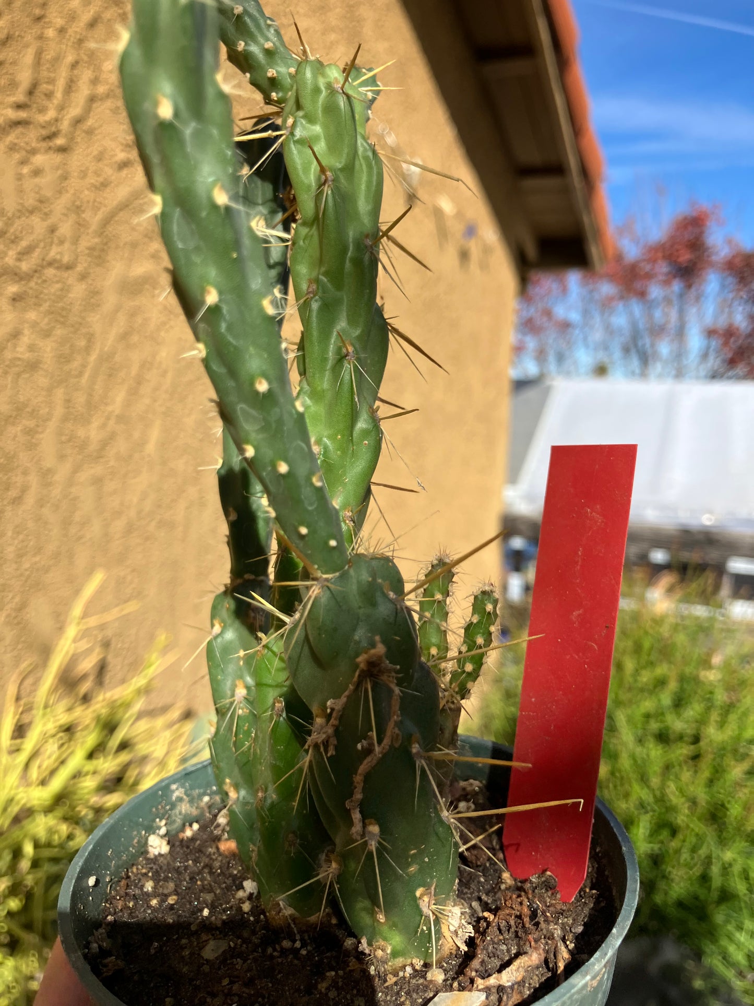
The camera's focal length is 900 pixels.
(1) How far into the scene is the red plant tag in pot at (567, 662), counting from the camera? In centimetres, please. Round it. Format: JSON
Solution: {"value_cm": 20}
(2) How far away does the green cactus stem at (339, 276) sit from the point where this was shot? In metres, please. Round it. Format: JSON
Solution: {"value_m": 0.17}
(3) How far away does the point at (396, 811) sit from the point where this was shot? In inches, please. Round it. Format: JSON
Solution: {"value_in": 7}
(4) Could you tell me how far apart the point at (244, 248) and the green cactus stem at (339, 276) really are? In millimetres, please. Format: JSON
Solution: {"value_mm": 34}
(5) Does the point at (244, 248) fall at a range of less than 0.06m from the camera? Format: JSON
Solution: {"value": false}
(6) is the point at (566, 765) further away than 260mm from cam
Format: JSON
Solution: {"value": false}
